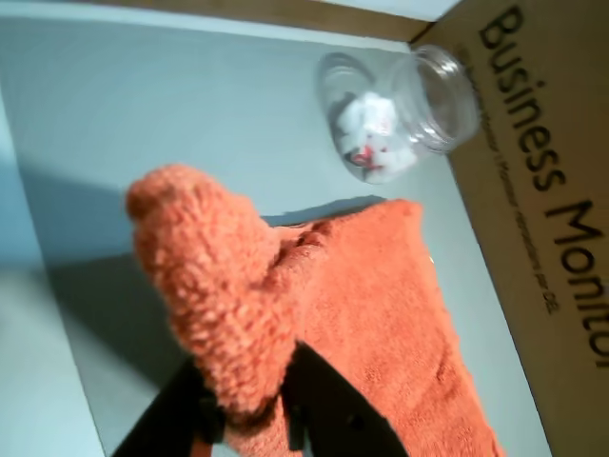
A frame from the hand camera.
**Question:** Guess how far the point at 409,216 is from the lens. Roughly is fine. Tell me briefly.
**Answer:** 30 centimeters.

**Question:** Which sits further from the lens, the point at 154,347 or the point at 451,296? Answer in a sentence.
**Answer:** I think the point at 451,296.

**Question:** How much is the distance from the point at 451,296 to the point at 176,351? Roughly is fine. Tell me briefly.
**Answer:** Straight line: 17 centimeters.

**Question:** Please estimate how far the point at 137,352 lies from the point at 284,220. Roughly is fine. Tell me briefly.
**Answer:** About 9 centimeters apart.

